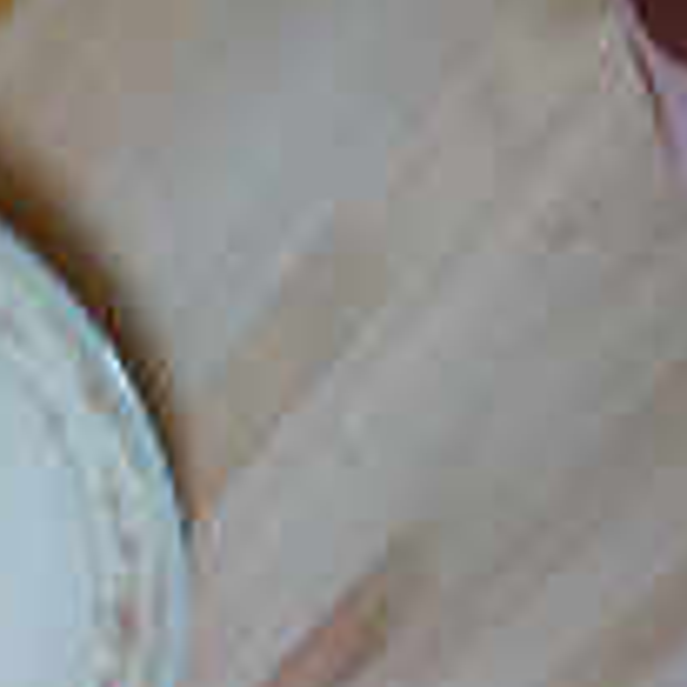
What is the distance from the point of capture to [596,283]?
0.934 feet

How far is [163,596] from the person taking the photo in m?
0.312

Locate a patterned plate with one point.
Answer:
(10, 570)

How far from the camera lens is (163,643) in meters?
0.318

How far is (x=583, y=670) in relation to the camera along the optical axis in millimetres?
333
